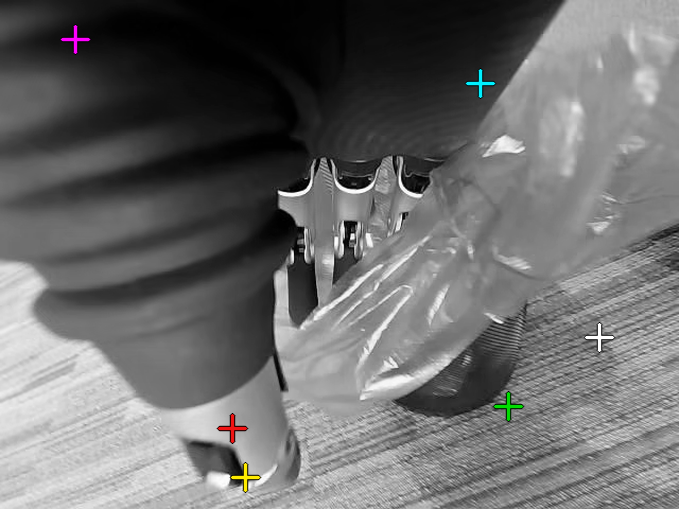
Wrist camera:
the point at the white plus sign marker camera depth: 33cm.
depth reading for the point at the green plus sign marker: 32cm.
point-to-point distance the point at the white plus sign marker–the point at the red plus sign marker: 39cm.
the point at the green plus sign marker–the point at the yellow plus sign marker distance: 31cm.
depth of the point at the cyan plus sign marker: 6cm.
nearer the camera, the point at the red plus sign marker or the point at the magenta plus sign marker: The point at the magenta plus sign marker.
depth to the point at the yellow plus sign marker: 10cm.
